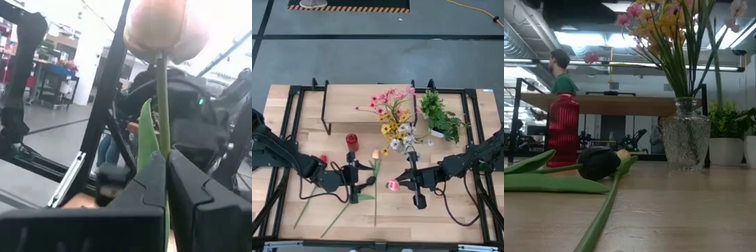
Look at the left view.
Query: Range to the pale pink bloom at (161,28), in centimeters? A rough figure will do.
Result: approx. 10 cm
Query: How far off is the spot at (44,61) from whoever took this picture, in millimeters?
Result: approx. 4388 mm
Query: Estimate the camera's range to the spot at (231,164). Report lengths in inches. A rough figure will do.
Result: approx. 21 in
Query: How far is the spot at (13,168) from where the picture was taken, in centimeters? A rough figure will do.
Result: approx. 219 cm
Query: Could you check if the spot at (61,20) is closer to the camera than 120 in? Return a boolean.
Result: false
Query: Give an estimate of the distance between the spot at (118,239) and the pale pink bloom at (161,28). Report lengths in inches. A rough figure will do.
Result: approx. 3 in
